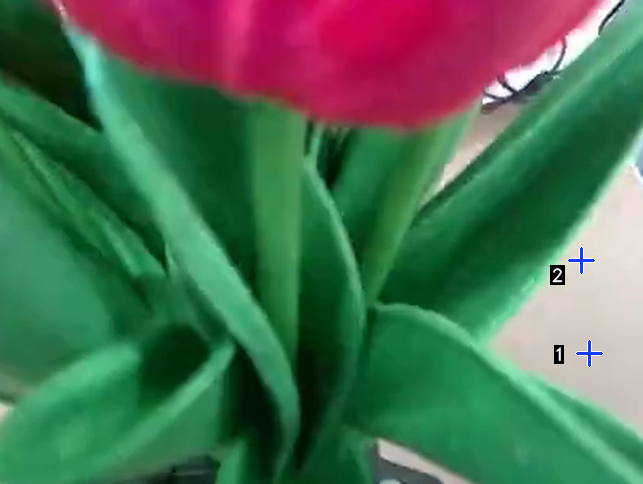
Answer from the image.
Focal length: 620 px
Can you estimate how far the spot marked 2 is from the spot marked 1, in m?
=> 0.103 m
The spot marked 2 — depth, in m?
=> 0.707 m
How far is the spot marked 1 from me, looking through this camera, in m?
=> 0.675 m
